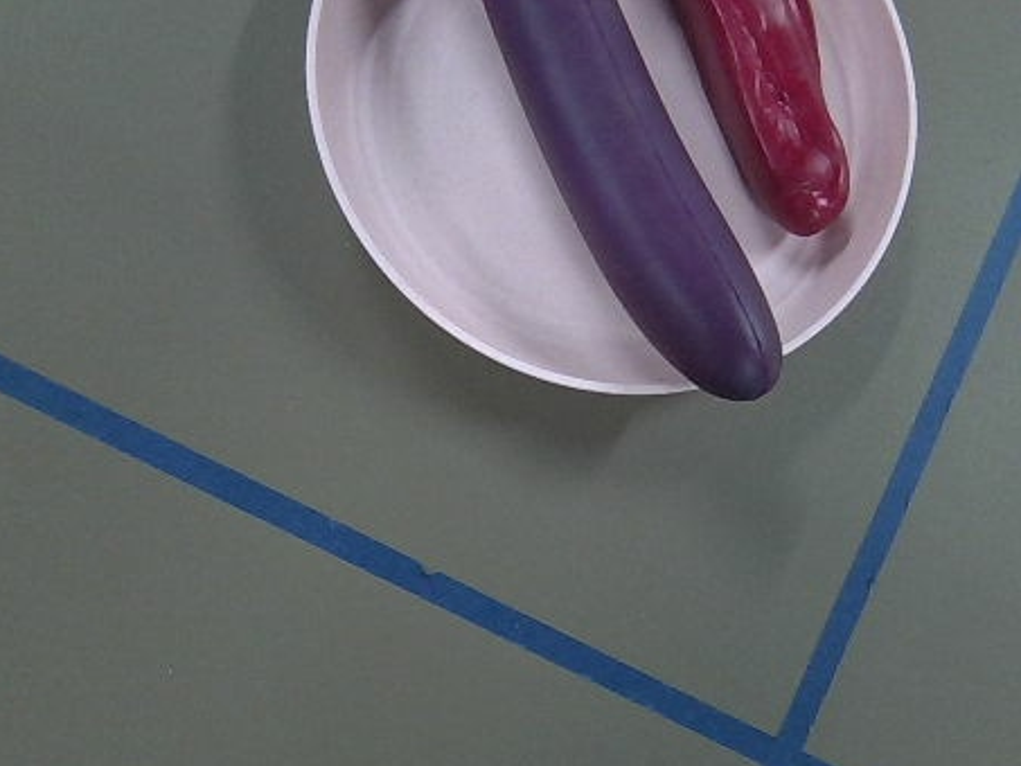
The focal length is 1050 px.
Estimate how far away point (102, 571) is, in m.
0.319
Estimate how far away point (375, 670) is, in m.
0.329
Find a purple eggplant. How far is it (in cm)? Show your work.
Pixel: (661, 242)
Endpoints: (559, 185), (674, 129)
Span in the image = √((674 − 559)² + (185 − 129)²) = 128 px
Real span ≈ 3.7 cm
Distance = focal length × real span / span in the image = 1050 × 3.7 / 128 = 30.4 cm
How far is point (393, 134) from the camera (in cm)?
33.8
